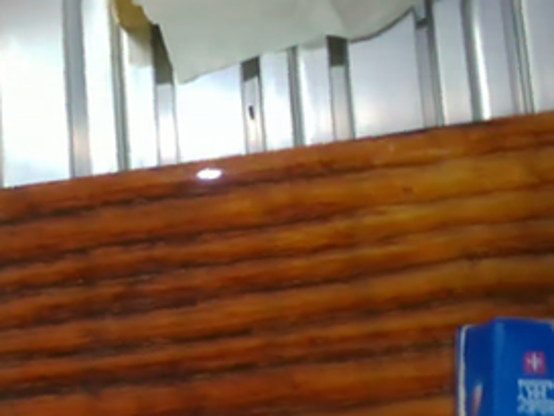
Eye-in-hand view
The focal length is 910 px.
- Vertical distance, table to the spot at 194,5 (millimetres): 33
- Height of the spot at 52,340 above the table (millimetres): 0
